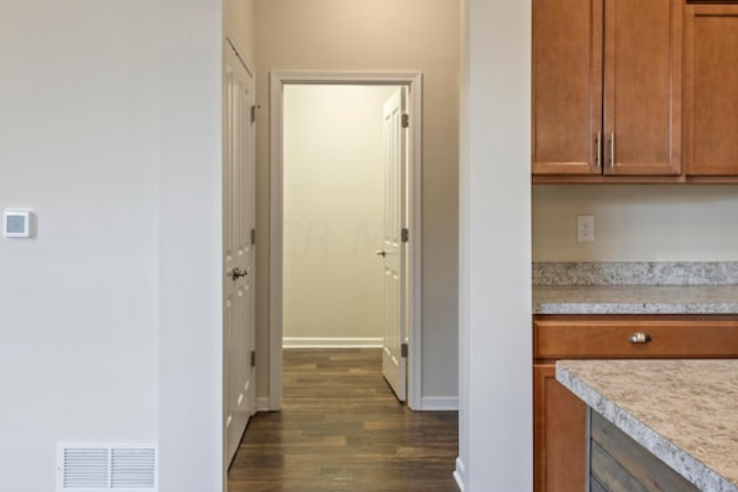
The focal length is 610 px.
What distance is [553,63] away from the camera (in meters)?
2.34

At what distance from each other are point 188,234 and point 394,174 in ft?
7.44

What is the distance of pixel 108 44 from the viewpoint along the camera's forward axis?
2199 millimetres

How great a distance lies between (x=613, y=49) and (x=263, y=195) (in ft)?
7.07

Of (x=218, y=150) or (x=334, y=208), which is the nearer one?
(x=218, y=150)

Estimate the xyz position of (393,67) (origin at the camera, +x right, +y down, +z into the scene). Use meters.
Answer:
(0.15, -1.10, 3.75)

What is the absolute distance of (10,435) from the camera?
2.22 meters

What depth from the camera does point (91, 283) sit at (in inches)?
87.5

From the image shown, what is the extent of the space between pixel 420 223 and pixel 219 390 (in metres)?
1.99

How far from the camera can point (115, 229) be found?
2224 mm

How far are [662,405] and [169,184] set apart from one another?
1.61m

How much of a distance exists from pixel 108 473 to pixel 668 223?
2.56 meters

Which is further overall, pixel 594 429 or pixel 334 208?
pixel 334 208

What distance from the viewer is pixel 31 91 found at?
220 centimetres

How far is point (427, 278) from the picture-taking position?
12.5ft

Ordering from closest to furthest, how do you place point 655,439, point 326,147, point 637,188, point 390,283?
point 655,439 → point 637,188 → point 390,283 → point 326,147

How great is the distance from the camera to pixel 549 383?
217cm

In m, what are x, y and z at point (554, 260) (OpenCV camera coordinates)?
(0.83, 0.06, 2.75)

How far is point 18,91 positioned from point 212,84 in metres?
0.78

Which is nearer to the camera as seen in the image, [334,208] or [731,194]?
[731,194]

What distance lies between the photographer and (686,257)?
2.80m

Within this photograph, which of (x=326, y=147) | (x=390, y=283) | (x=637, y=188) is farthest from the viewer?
(x=326, y=147)

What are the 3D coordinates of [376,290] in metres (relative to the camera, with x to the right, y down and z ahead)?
(0.07, 0.42, 5.66)
